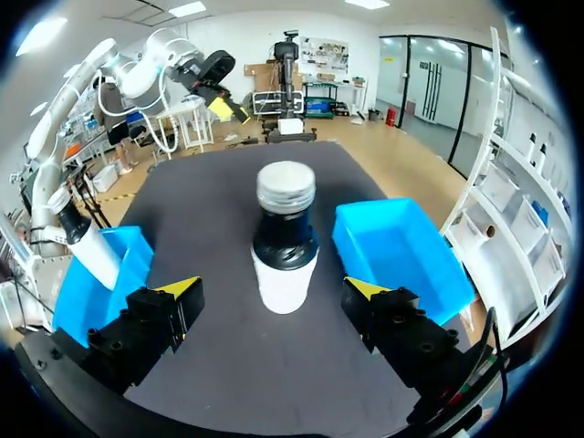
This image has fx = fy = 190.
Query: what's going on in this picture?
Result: a gripper with two black jaws is over a dark table holding a black and white bottle and blue bins, in a lab-like room with a white robot arm and shelves.
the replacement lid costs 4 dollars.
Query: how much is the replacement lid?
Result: it costs 4 dollars.
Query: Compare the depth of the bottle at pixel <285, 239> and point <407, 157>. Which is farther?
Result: point <407, 157>
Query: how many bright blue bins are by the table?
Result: there are two bright blue bins.
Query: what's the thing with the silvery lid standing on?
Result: it's standing on the dark grey tabletop.
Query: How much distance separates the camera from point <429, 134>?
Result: 255 cm
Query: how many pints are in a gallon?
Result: there are 8 pints in a gallon.
